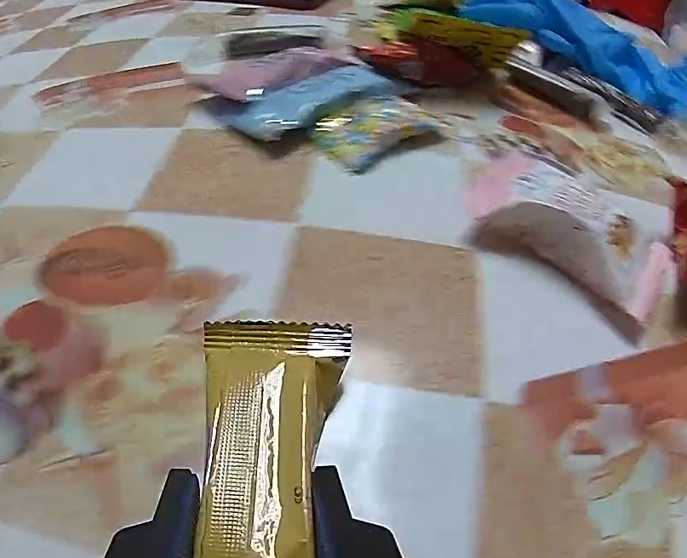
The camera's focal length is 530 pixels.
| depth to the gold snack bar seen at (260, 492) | 10.7 cm. |
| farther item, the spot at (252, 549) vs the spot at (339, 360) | The spot at (339, 360). |
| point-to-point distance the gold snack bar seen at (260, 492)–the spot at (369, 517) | 3.0 cm. |
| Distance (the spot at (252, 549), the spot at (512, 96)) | 27.7 cm. |
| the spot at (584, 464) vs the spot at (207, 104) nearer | The spot at (584, 464). |
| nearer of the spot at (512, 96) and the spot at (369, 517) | The spot at (369, 517). |
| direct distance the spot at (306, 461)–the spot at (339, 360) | 3.0 cm. |
